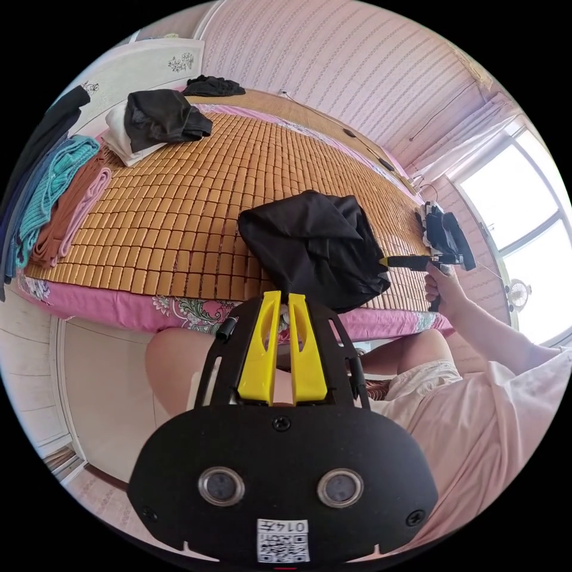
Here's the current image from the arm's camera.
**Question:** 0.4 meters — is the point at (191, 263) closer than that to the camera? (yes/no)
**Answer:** yes

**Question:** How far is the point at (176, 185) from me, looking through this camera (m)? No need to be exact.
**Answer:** 0.28 meters

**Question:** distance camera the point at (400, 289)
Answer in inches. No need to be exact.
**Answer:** 18 inches

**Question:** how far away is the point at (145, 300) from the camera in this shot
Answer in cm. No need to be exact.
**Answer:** 21 centimeters

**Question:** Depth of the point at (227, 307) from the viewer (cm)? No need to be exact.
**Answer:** 26 centimeters

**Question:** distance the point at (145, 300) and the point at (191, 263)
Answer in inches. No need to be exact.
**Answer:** 4 inches

